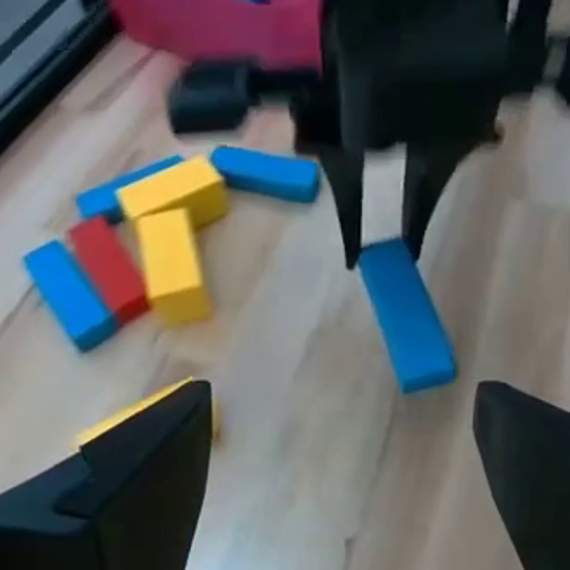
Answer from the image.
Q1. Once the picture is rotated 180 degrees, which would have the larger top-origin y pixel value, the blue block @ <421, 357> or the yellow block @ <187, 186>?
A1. The yellow block.

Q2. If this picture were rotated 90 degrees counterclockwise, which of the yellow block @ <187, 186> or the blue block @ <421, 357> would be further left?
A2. The yellow block.

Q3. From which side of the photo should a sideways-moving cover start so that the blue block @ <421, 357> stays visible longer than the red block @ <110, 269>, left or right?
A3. Left.

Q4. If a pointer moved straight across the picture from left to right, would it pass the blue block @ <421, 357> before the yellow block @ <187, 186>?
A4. No.

